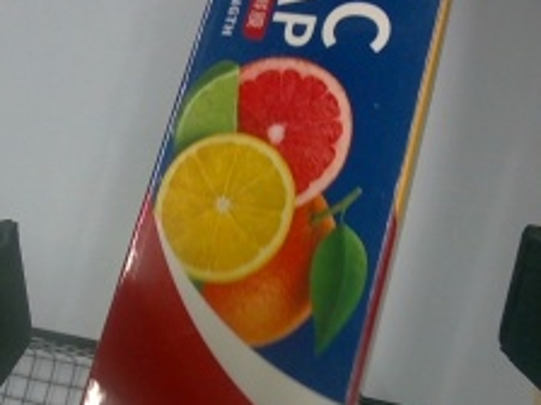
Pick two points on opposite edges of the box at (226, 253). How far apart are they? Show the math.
Physical span ≈ 4.7 cm
Opposite edges: (135, 230), (378, 294)
Span in pixels = √((378 − 135)² + (294 − 230)²) = 251 px
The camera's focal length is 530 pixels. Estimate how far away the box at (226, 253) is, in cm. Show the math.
Distance = focal length × physical span ÷ span in pixels = 530 × 4.7 ÷ 251 = 9.9 cm
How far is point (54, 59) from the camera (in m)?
0.367
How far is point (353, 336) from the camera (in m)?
0.090
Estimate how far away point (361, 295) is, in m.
0.091
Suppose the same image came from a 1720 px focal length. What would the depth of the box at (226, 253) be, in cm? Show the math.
Distance = focal length × physical span ÷ span in pixels = 1720 × 4.7 ÷ 251 = 32.2 cm
